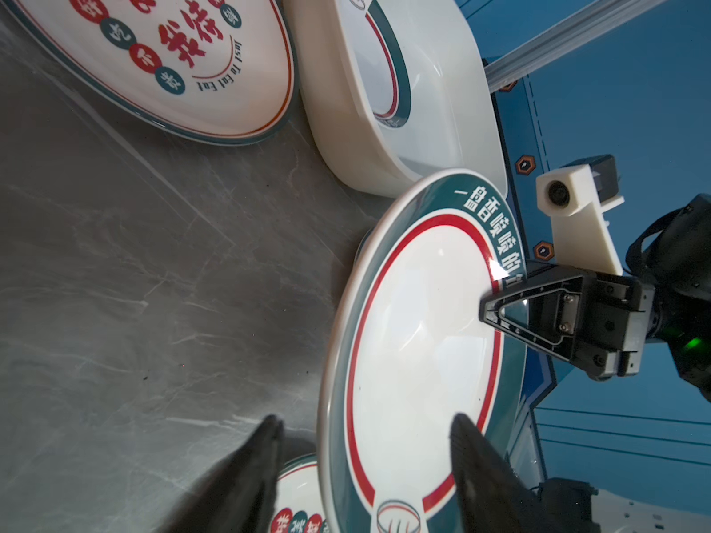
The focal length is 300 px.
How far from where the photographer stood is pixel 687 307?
0.24 meters

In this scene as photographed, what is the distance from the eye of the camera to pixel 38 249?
15.8 centimetres

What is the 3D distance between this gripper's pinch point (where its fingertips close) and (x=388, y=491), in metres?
0.08

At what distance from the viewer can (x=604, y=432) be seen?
0.64 meters

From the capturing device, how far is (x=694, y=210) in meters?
0.21

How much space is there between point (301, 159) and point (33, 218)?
197 millimetres

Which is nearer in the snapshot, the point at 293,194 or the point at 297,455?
the point at 297,455

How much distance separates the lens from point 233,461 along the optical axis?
7.3 cm

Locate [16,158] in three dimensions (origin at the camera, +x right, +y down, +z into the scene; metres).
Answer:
(-0.172, -0.052, 0.157)

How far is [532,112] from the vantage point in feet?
2.22

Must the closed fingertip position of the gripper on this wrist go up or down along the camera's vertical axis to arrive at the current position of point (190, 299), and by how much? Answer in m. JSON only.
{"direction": "up", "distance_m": 0.029}

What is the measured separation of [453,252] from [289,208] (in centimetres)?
16.0

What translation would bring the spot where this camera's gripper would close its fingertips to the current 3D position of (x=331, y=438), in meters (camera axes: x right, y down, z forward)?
(-0.011, 0.004, 0.006)

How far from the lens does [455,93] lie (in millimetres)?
610

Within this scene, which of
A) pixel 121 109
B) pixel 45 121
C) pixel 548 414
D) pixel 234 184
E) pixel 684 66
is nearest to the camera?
pixel 45 121

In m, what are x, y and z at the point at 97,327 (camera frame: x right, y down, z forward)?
(-0.141, 0.031, 0.170)

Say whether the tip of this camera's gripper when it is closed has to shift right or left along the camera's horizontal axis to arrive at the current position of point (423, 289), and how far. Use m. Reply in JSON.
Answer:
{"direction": "right", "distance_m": 0.039}

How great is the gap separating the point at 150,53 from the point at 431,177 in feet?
0.69

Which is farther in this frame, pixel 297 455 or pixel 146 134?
pixel 297 455

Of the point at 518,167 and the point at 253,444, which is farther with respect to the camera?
the point at 518,167

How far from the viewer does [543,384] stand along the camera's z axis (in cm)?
70.8

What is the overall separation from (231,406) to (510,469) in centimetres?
19.6

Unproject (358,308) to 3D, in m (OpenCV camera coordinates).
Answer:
(0.001, 0.015, 0.117)

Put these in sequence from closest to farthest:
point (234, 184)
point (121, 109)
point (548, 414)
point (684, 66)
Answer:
point (121, 109) < point (234, 184) < point (684, 66) < point (548, 414)

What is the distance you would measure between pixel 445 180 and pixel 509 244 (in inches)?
3.95

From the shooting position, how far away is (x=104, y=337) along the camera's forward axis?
0.562 feet

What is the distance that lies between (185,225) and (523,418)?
0.79 m
